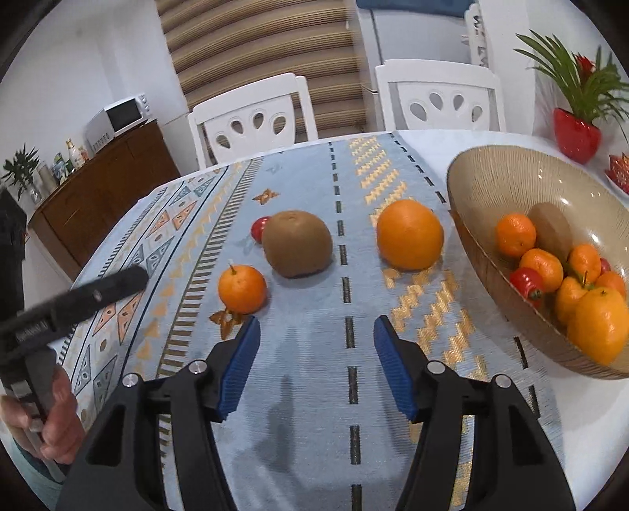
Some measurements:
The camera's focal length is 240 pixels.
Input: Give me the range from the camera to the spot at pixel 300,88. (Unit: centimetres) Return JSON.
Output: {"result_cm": 51.3}
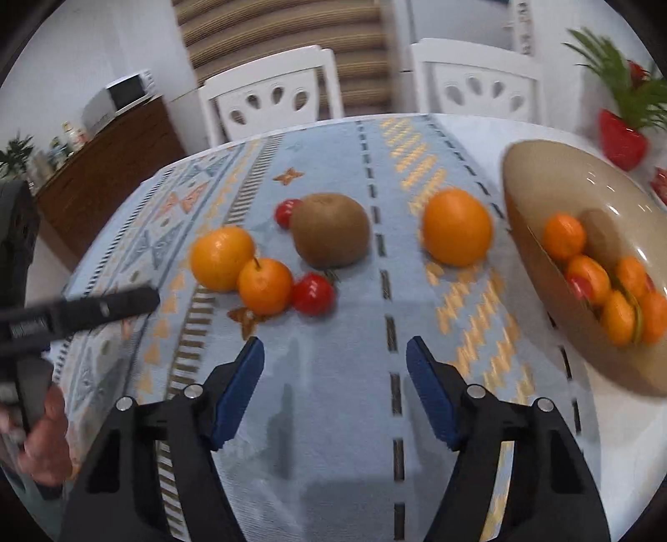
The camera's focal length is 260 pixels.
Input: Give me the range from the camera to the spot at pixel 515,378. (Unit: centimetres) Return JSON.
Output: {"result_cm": 12.3}
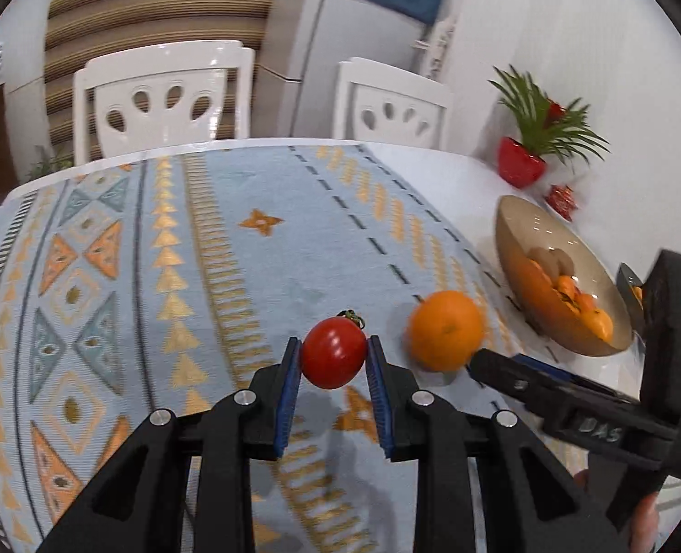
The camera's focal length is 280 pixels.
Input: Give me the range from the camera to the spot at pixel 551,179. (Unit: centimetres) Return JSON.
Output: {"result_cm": 65.5}
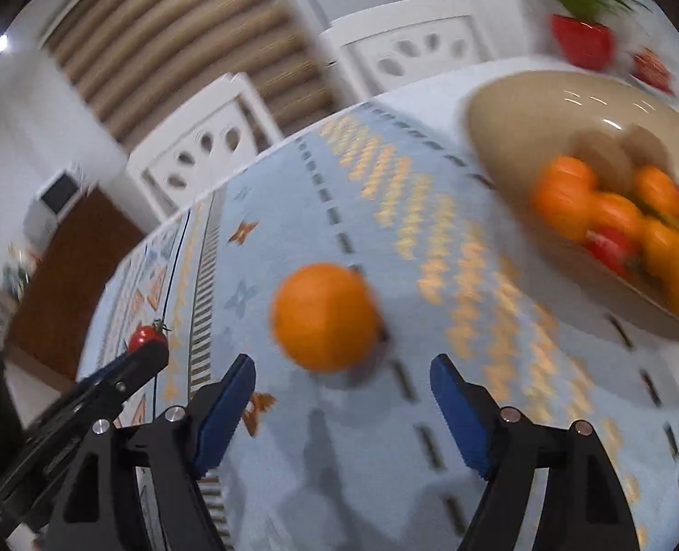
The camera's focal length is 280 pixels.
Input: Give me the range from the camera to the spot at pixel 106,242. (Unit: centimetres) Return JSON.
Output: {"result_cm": 120.0}
